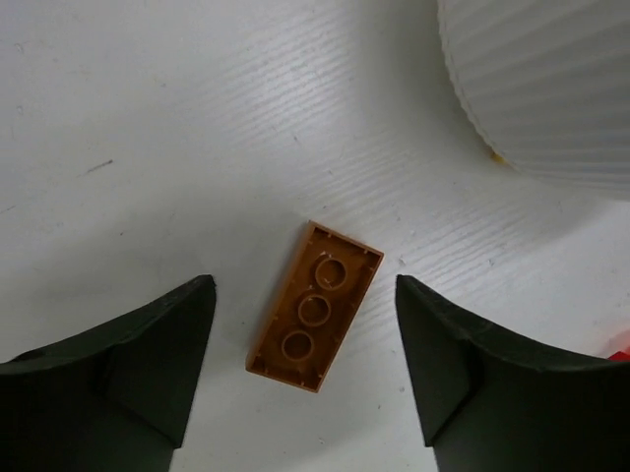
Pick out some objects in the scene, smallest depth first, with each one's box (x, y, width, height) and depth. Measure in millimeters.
white ribbed container: [438, 0, 192, 199]; 97 mm
brown lego brick: [247, 221, 136, 170]; 159 mm

